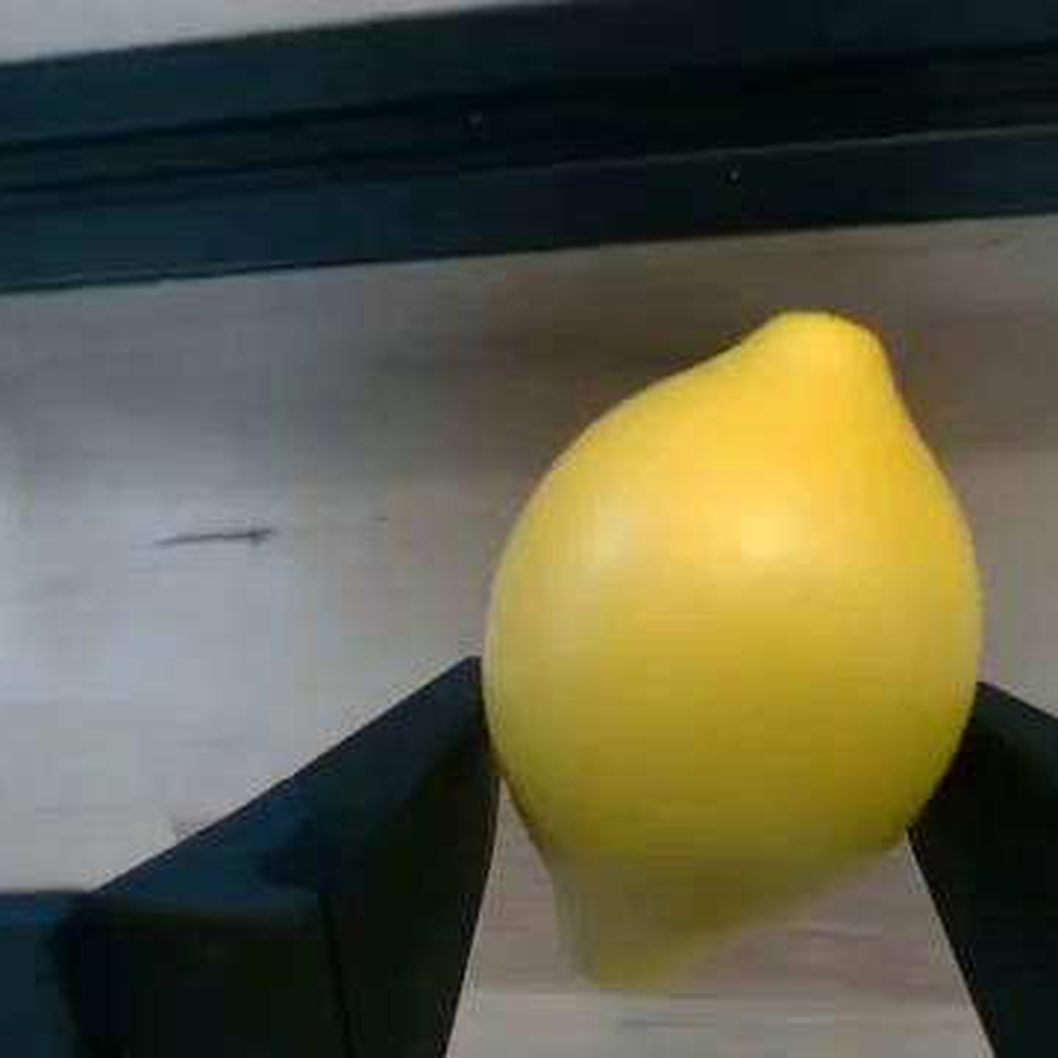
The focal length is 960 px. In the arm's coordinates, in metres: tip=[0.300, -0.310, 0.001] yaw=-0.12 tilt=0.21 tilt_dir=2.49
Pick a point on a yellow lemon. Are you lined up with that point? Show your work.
Yellow lemon: pixel (733, 650)
Going straight down, the gripper lands at: (709, 691)
Error right in the image ≈ 0.004 m
Error up in the image ≈ 0.017 m
Image right, in the arm's axes = (cos(yaw), sin(yaw)) = (cos(-0.12), sin(-0.12)) = (0.993, -0.120)
Image up, in the arm's axes = (-sin(yaw), cos(yaw)) = (0.120, 0.993)
Move = error right × image right + error up × image up = 0.004 × (0.993, -0.120) + 0.017 × (0.120, 0.993) = (0.006, 0.016) m
New position = tip + move = (0.300, -0.310) + (0.006, 0.016) = (0.306, -0.294) m
Distance to move = √(0.006² + 0.016²) = 0.017 m
Lined up (within 0.02 m)? 0.017 < 0.02, so yes
